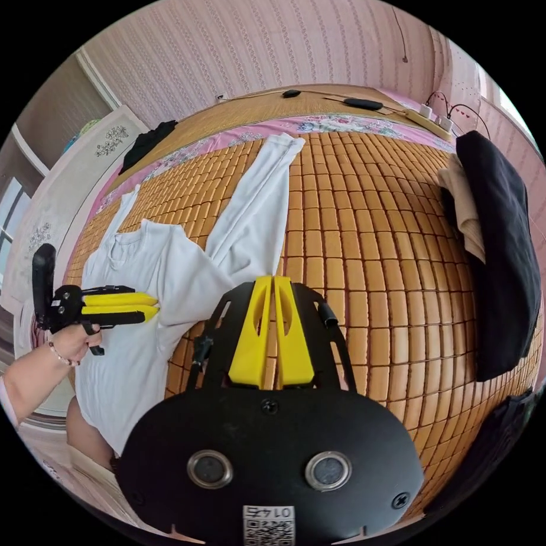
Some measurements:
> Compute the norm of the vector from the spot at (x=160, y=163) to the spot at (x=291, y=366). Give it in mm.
approx 814 mm
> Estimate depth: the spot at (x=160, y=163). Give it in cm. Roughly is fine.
Looks like 50 cm.
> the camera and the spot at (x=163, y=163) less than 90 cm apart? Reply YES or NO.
YES.
